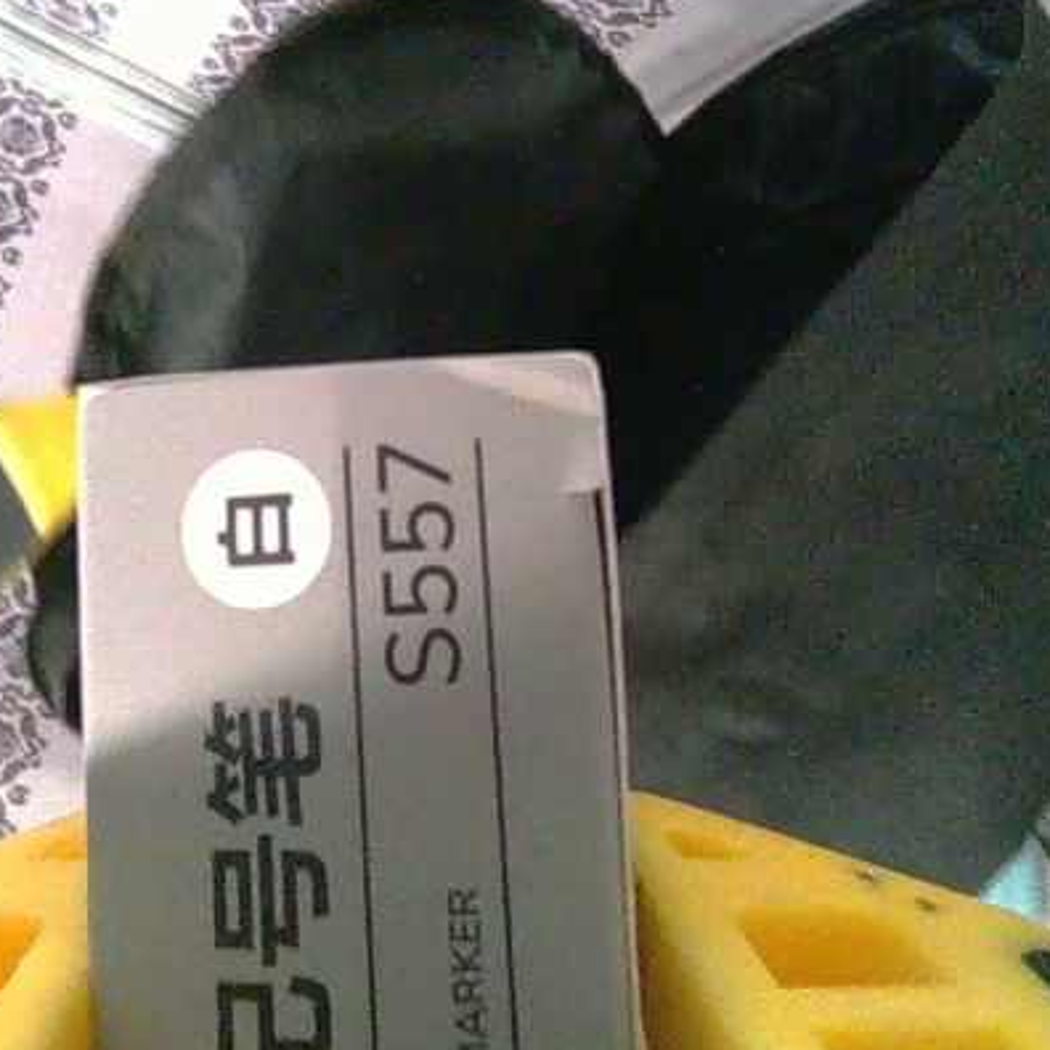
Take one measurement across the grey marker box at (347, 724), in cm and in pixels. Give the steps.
Physical span ≈ 3.3 cm
Opposite edges: (85, 738), (622, 710)
Span in the image = √((622 − 85)² + (738 − 710)²) = 538 px
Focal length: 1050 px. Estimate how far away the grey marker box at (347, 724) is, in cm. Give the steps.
Distance from the camera = focal length × physical span / span in the image = 1050 × 3.3 / 538 = 6.4 cm
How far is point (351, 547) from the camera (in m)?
0.06
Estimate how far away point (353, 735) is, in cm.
6.3
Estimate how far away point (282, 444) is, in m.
0.06
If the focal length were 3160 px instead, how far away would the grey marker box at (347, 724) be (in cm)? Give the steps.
Distance from the camera = focal length × physical span / span in the image = 3160 × 3.3 / 538 = 19.4 cm
